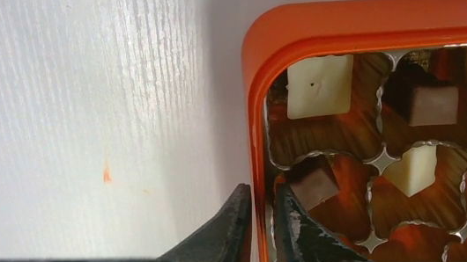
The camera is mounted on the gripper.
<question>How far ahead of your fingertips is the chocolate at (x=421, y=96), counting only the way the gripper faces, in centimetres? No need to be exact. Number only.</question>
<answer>3</answer>
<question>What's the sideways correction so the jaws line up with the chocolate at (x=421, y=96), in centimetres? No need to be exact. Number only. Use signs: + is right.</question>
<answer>6</answer>
